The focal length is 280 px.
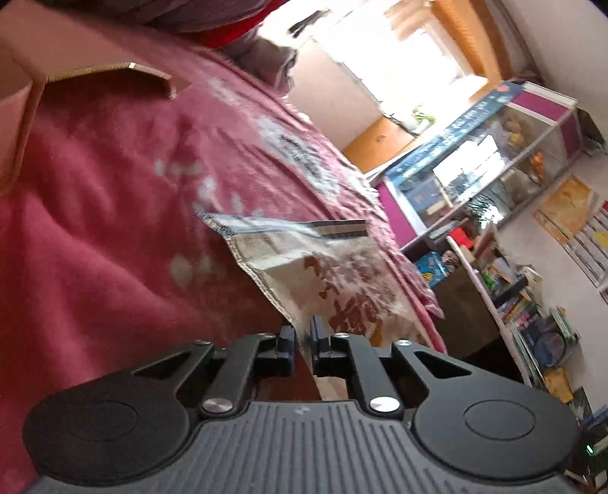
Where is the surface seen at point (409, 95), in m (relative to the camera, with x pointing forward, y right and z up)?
(2.979, 1.349, 1.967)

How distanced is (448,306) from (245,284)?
1.094 metres

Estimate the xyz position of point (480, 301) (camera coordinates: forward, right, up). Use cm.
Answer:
(93.3, 69.3, -19.0)

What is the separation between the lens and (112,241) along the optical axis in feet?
0.399

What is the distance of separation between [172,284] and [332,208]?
0.326 meters

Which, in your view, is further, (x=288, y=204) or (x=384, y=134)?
(x=384, y=134)

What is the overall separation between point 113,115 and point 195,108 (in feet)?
0.429

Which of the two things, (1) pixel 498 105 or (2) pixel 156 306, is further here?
(1) pixel 498 105

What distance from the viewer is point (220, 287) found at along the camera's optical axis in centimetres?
16.4

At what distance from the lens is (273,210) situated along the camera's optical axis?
0.902 feet

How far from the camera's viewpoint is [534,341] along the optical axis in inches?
35.68

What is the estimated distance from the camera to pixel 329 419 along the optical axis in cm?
5.5

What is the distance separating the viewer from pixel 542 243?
4.087ft

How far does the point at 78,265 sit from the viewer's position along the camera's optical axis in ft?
0.318

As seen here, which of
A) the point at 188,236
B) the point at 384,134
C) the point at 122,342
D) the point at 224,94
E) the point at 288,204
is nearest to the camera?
the point at 122,342

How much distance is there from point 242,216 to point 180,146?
0.079m

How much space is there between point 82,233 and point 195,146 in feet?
0.466

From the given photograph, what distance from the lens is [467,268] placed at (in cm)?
107.3

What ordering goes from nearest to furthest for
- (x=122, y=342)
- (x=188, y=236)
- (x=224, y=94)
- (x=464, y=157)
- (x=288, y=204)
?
(x=122, y=342), (x=188, y=236), (x=288, y=204), (x=224, y=94), (x=464, y=157)

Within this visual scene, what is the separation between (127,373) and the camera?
0.212 ft

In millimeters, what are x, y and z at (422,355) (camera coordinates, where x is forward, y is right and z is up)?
(85, 41, -34)

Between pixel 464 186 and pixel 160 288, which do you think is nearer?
pixel 160 288

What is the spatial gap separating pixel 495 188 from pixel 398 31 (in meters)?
2.068
